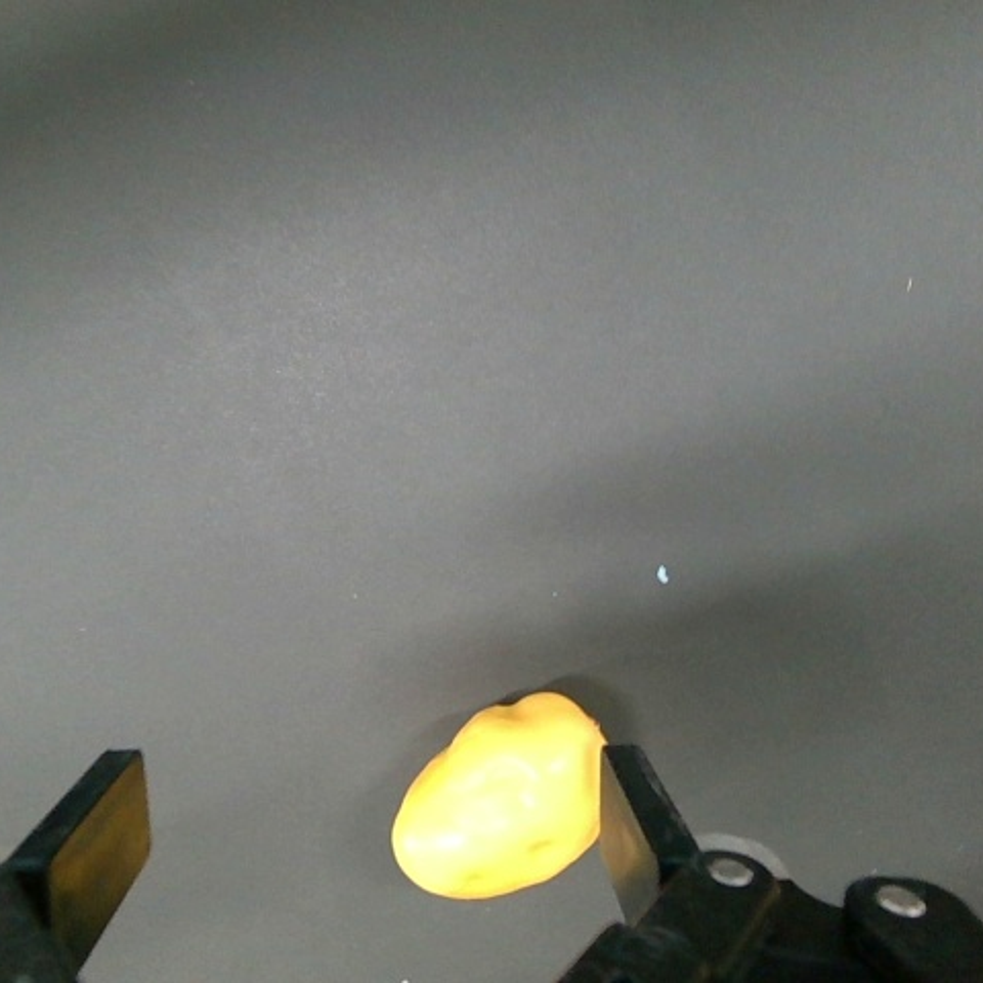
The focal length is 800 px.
* **the pale yellow lumpy potato at (x=498, y=814) along-axis offset from the fingertips:** 11.3 centimetres
* **fingertip centering move for the pale yellow lumpy potato at (x=498, y=814):** right by 3.6 centimetres and down by 6.0 centimetres
